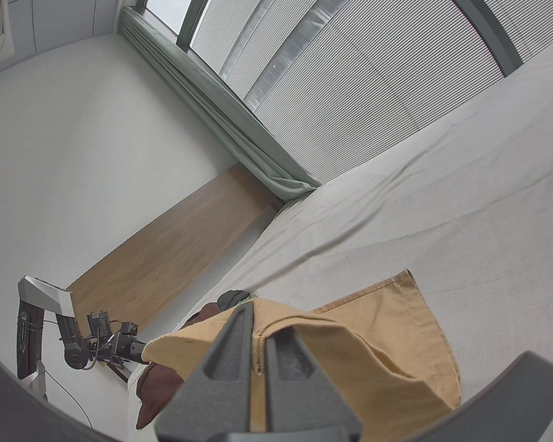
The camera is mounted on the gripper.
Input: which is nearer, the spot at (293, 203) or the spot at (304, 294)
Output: The spot at (304, 294)
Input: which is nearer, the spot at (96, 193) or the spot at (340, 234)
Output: The spot at (340, 234)
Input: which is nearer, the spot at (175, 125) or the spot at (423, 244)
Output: The spot at (423, 244)
